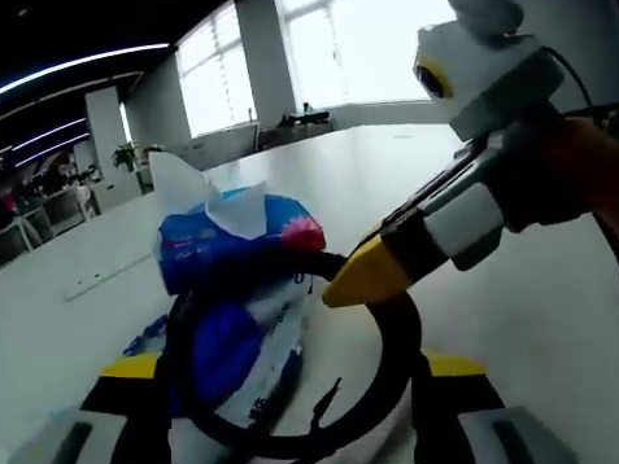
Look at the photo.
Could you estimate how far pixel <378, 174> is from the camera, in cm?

55.7 cm.

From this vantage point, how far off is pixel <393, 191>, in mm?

443 mm.

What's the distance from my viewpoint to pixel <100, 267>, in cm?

34.9 cm.

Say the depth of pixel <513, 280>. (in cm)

18.8 cm.

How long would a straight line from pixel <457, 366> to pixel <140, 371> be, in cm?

11.4 cm.

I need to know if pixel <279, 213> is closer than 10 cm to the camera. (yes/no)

No.

